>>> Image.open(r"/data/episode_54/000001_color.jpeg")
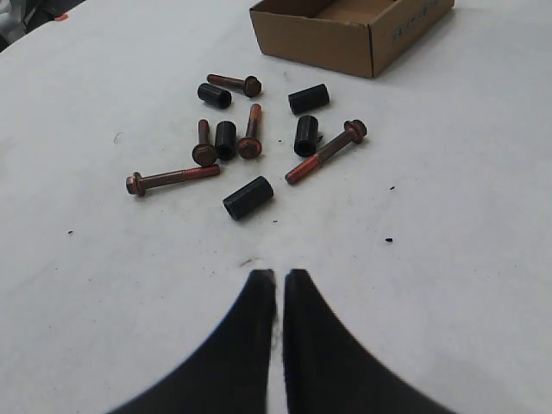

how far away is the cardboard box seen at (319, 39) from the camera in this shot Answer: 407 mm.
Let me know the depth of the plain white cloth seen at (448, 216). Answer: 271 mm.
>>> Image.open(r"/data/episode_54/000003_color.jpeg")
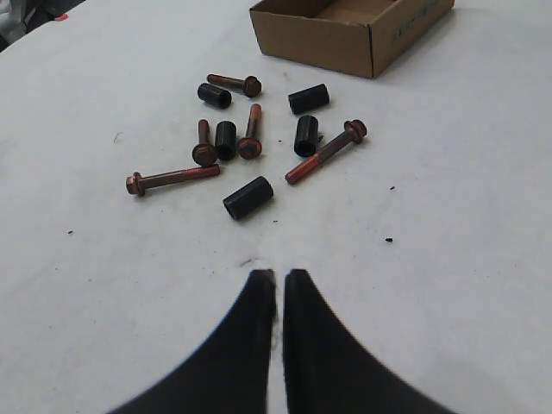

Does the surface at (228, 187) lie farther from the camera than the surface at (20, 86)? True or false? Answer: False.
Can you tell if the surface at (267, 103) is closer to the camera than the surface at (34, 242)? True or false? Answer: False.
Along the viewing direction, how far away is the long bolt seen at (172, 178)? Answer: 344 mm.
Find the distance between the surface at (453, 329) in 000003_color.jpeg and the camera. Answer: 222 mm.
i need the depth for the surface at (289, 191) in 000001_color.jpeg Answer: 318 mm.
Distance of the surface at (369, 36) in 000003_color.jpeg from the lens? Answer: 368 mm.
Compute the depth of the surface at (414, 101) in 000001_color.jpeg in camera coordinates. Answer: 363 mm.
